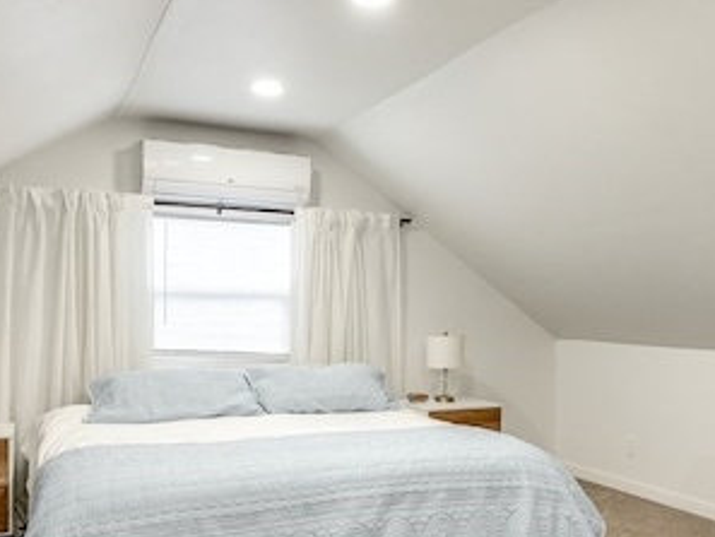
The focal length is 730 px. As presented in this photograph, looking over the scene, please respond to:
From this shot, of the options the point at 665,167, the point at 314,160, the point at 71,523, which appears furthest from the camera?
the point at 314,160

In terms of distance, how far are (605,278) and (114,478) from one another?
2.86 metres

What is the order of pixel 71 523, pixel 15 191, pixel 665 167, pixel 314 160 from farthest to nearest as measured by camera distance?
pixel 314 160
pixel 15 191
pixel 665 167
pixel 71 523

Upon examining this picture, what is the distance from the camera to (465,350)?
508 centimetres

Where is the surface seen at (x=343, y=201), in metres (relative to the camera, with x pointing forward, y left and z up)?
(4.85, 0.08, 0.42)

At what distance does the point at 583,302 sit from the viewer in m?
4.51

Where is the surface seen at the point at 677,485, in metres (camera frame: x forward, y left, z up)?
(4.13, -1.92, -1.30)

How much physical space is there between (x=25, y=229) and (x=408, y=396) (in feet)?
7.91

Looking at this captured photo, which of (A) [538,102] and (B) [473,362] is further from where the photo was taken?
(B) [473,362]

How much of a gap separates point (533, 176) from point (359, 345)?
167 cm

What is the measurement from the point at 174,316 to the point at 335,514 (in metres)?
2.29

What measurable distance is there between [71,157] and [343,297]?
5.70 ft

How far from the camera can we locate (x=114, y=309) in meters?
4.16

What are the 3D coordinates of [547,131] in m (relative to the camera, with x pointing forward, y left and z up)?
(3.29, -0.86, 0.60)

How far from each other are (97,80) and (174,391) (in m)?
1.50

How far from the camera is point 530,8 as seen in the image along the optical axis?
266 cm

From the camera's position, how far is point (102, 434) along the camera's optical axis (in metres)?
3.13

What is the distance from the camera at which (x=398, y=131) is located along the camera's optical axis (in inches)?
161

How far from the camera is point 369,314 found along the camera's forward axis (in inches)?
188

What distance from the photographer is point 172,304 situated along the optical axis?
441cm

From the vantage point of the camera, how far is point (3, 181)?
4074 millimetres

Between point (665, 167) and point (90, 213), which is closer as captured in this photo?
point (665, 167)

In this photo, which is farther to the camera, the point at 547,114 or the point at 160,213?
the point at 160,213
